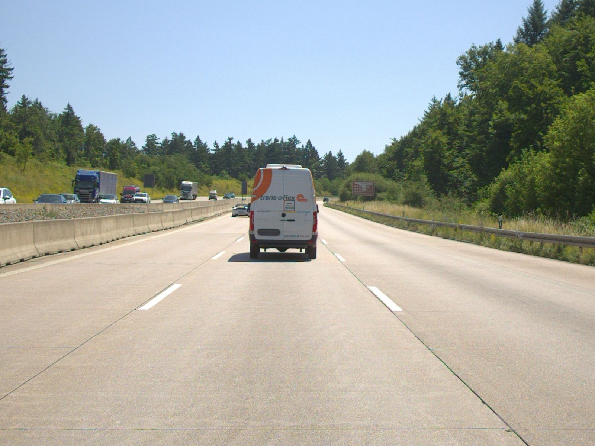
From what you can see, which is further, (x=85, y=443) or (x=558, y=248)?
(x=558, y=248)

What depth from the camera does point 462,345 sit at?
46.5 feet

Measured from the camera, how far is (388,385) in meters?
10.7

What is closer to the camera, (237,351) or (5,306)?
(237,351)

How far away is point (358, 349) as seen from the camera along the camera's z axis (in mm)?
13703

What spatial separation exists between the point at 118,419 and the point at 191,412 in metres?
0.60

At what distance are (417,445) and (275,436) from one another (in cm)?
99

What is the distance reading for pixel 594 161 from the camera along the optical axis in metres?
63.9

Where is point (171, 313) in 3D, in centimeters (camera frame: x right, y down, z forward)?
(-176, 126, 1785)

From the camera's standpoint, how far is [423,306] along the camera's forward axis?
773 inches

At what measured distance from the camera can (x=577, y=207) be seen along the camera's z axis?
205 ft

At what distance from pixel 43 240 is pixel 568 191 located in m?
35.1

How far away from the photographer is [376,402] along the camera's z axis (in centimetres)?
991

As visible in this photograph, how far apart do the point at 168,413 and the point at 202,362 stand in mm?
3019

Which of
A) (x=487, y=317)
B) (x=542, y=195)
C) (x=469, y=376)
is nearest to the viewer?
(x=469, y=376)

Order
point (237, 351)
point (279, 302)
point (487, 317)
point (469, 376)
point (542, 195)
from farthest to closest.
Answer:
point (542, 195)
point (279, 302)
point (487, 317)
point (237, 351)
point (469, 376)

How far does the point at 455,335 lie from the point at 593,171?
50.0 metres

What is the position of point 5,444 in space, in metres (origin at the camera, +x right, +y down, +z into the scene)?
(-1.86, 1.40, 8.12)

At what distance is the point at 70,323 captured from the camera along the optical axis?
1625 centimetres

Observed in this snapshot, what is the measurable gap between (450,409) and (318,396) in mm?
1195

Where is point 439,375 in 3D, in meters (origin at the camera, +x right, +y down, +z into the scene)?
(1.27, 1.36, 11.40)

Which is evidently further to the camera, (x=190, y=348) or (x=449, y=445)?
(x=190, y=348)

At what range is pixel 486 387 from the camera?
10910 mm
